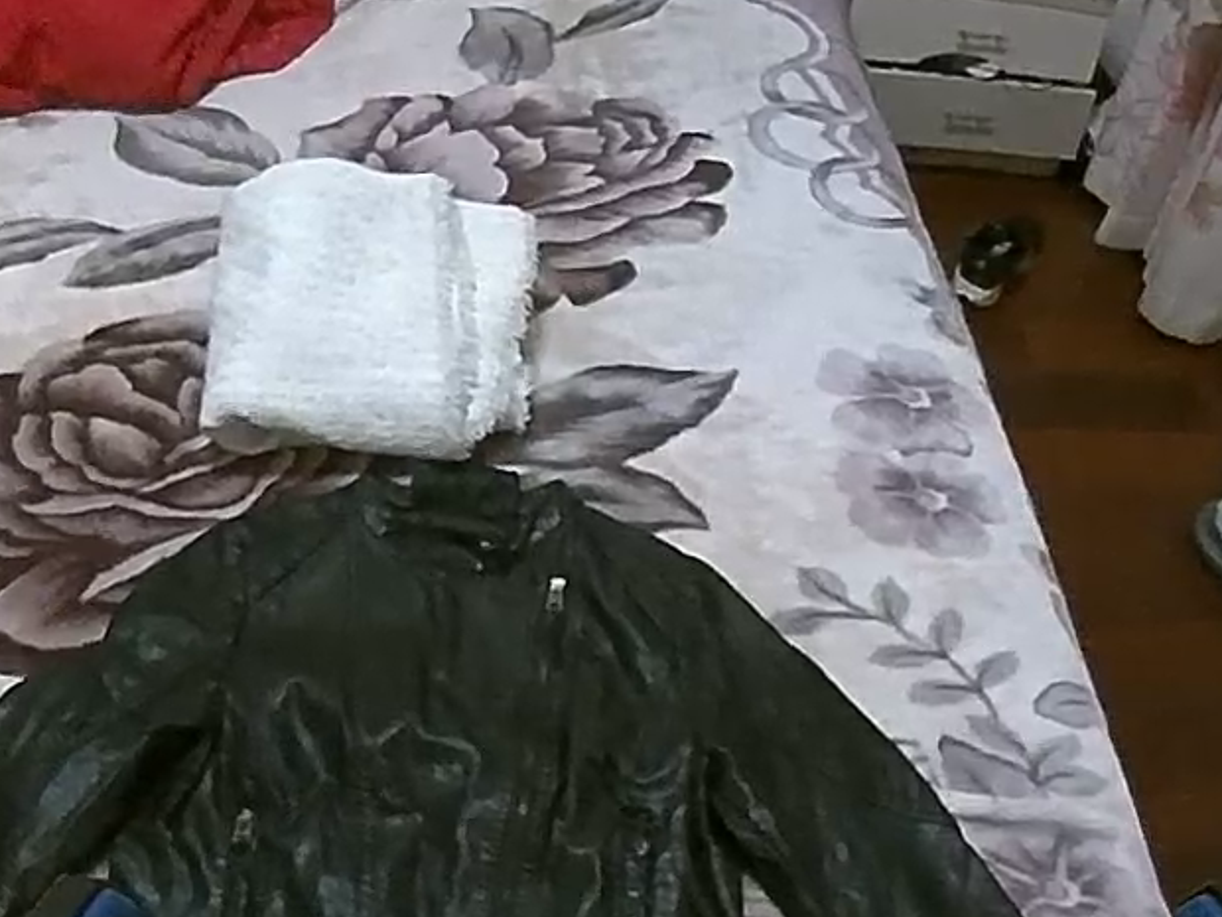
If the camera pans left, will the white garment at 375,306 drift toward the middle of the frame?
Yes.
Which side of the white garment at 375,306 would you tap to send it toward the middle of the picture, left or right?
Left.
